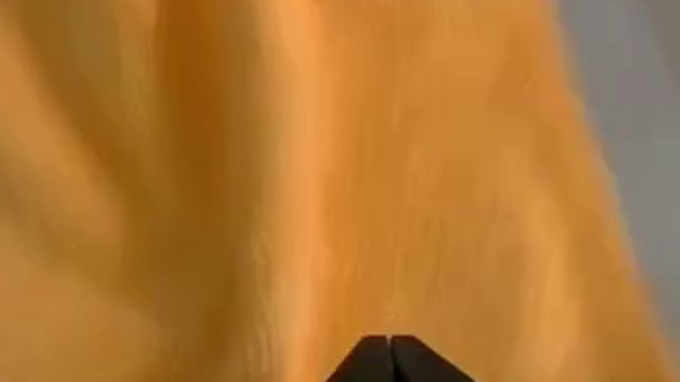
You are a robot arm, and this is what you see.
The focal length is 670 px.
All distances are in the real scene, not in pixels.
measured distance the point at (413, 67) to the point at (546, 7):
32 mm.
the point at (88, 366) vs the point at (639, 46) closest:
The point at (88, 366).
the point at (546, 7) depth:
147 mm.
